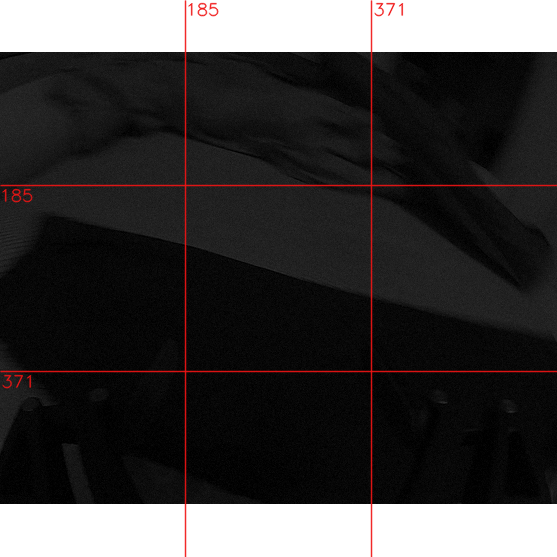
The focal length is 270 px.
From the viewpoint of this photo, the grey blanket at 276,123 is 0.60 meters away.
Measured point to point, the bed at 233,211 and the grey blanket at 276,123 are 0.30 meters apart.
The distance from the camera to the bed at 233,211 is 0.48 meters.
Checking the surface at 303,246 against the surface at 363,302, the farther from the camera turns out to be the surface at 303,246.
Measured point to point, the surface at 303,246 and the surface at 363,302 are 0.15 meters apart.
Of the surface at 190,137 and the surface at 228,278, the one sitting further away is the surface at 190,137.
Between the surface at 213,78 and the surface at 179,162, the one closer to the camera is the surface at 179,162.
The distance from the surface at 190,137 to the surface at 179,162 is 0.18 meters.
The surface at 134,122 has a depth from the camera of 0.56 meters.
